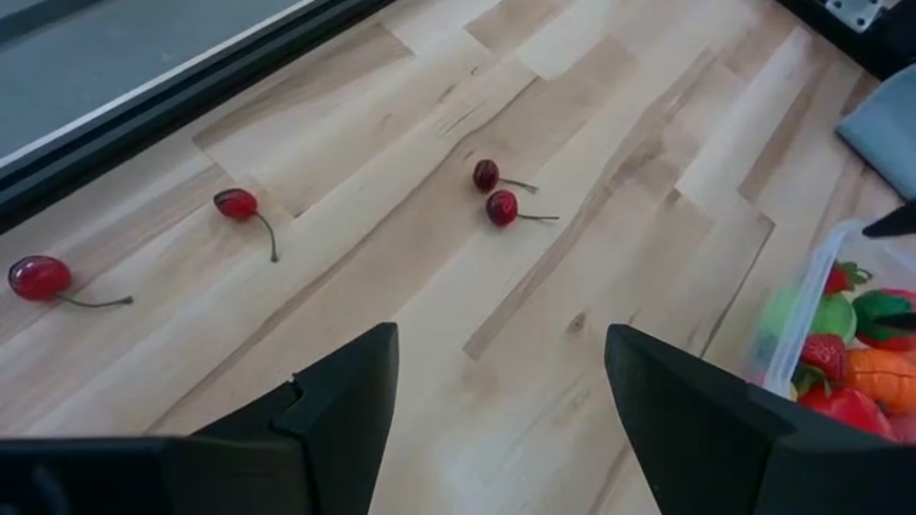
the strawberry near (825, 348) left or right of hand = right
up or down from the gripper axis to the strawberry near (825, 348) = down
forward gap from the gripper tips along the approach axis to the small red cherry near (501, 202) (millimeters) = 212
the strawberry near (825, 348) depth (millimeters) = 275
